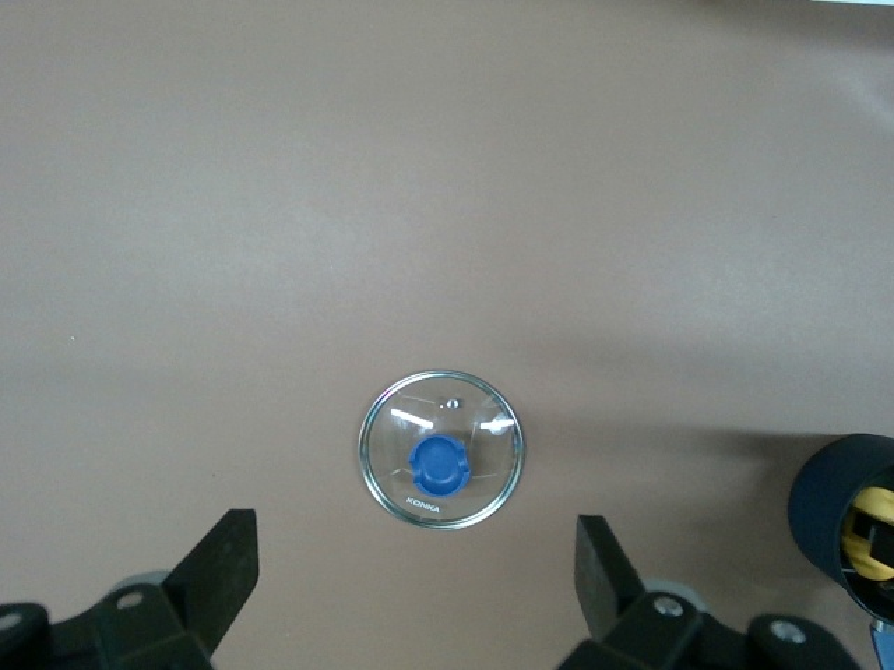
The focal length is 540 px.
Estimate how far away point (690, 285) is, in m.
0.556
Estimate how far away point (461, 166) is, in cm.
54.7
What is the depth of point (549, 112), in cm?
54.2
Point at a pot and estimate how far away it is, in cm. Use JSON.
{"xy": [831, 503], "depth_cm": 50.8}
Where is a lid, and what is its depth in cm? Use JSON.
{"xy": [440, 450], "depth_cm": 52.4}
